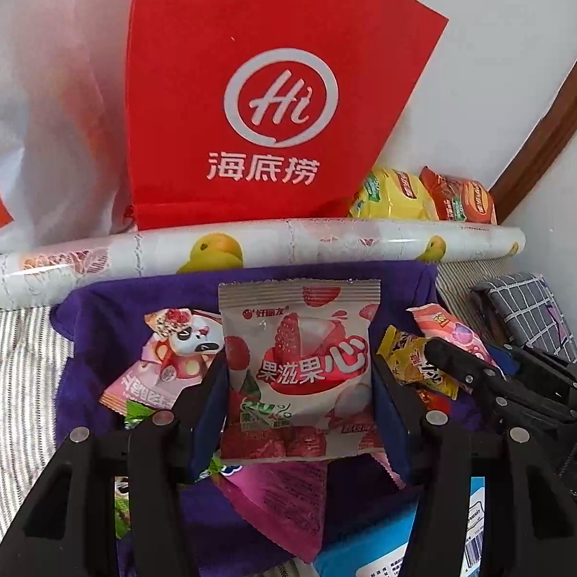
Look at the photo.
Of the strawberry candy packet at (297, 338) and the red paper bag at (273, 68), which sits deeper in the scene?
Answer:
the red paper bag
In the real world, how wide is the strawberry candy packet at (297, 338)?
Answer:
52 mm
Give the depth of the purple towel at (101, 316) relative to the camera.
Answer:
179 mm
